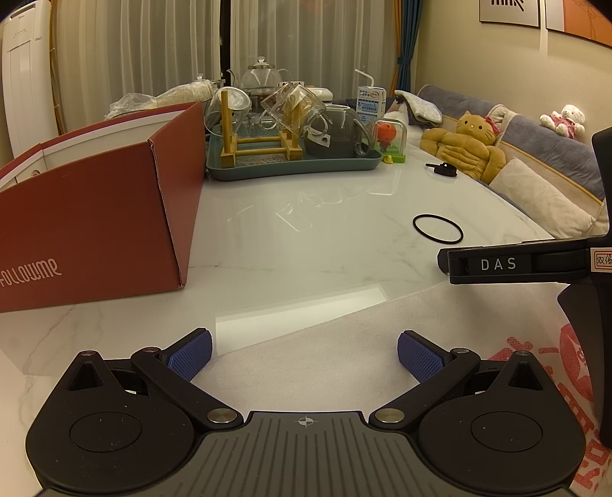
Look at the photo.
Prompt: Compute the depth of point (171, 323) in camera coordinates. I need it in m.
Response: The camera is 0.159 m from point (171, 323).

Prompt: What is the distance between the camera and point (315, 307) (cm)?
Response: Close to 17.5 cm.

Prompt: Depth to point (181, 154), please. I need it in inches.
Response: Somewhere near 7.8 in.

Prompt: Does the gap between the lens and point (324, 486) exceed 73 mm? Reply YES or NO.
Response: NO

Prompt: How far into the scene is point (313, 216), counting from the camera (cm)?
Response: Point (313, 216) sits about 26.4 cm away.

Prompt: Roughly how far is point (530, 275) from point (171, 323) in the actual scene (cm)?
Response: approx 21.1 cm

